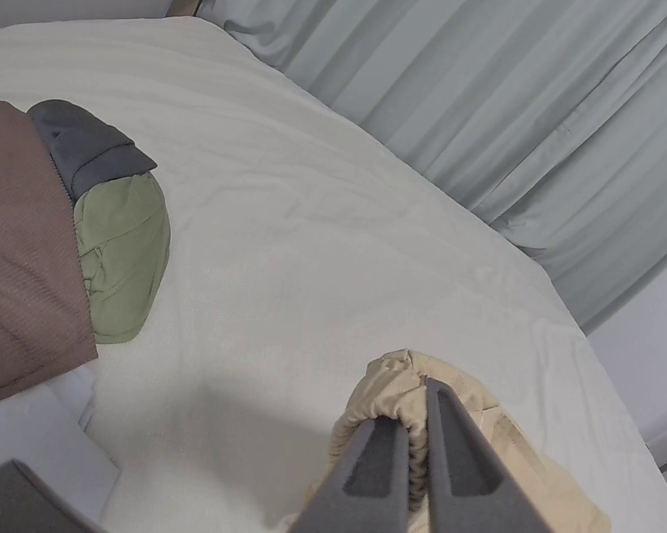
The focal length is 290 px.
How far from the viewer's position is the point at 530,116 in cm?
89.6

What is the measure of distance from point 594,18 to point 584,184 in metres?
0.736

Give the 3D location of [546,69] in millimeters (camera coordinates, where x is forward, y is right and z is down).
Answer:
(757, 770, -749)

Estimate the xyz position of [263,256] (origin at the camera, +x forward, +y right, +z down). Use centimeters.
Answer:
(34.8, -8.1, -1.1)

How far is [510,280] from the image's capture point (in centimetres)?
81.0

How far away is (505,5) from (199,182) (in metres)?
1.117

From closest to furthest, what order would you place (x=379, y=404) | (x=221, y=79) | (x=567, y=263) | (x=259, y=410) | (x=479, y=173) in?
(x=379, y=404) → (x=259, y=410) → (x=221, y=79) → (x=479, y=173) → (x=567, y=263)

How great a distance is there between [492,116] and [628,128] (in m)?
0.687

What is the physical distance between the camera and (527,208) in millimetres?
1146

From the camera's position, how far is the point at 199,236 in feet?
1.028

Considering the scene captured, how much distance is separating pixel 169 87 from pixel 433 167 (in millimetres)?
967

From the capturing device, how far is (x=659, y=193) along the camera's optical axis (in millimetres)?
890

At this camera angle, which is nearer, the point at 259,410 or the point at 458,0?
the point at 259,410

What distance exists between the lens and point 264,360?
0.265 metres

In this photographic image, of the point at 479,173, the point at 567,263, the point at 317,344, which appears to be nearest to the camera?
the point at 317,344

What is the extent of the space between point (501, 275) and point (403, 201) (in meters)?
0.393

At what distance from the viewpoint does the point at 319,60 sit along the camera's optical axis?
0.919 meters

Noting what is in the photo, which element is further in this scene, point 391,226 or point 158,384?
point 391,226

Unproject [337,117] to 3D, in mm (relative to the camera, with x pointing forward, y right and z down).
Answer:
(943, -5, -508)

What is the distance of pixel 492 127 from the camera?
37.80 inches

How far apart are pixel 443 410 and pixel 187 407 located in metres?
0.201

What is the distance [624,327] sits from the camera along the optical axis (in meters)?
1.279

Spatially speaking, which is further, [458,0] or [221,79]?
[458,0]
